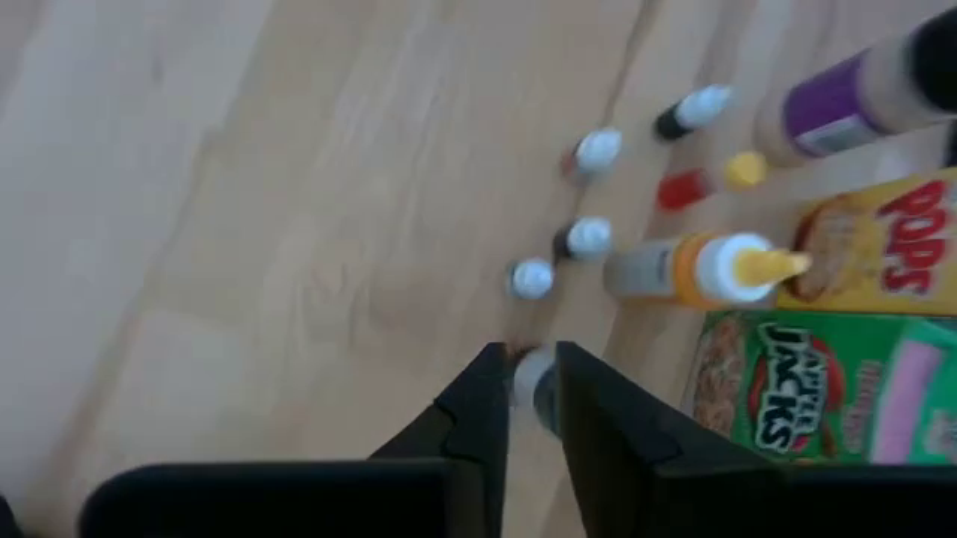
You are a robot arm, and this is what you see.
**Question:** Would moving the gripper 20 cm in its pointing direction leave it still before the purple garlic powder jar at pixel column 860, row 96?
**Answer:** nope

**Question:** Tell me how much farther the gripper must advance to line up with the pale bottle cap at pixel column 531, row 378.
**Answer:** 11.3 cm

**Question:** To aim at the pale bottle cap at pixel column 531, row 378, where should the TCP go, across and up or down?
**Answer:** right: 1.4 cm and down: 7.6 cm

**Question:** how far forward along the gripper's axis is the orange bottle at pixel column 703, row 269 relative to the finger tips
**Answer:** 8.7 cm

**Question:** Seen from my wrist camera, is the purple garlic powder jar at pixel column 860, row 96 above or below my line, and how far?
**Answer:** up: 5.7 cm

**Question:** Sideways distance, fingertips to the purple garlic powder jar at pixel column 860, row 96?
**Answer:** right: 17.3 cm

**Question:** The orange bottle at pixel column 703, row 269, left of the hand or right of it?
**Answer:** right

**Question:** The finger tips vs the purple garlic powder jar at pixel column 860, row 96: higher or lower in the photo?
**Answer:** lower

